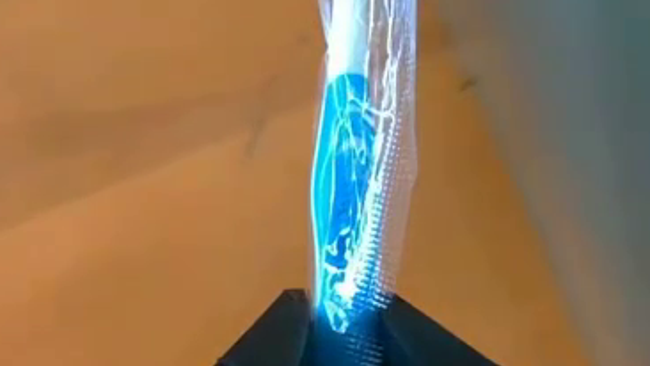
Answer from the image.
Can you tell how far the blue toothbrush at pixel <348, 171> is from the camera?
Depth: 10 cm.

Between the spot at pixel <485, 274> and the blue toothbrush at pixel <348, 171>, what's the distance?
The distance is about 9 cm.

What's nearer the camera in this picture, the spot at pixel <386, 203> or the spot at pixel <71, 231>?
The spot at pixel <386, 203> is nearer.

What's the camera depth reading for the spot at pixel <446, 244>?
Around 17 cm.

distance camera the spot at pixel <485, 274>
17 cm or so.

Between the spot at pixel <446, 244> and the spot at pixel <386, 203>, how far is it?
Around 8 cm, point to point.

